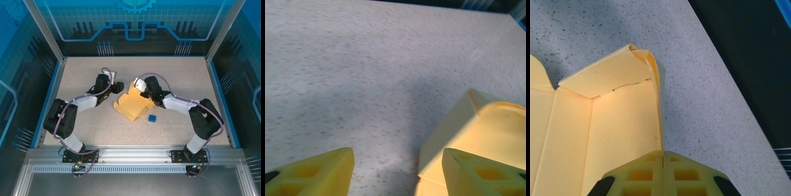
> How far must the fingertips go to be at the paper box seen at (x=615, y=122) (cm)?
Roughly 6.9 centimetres.
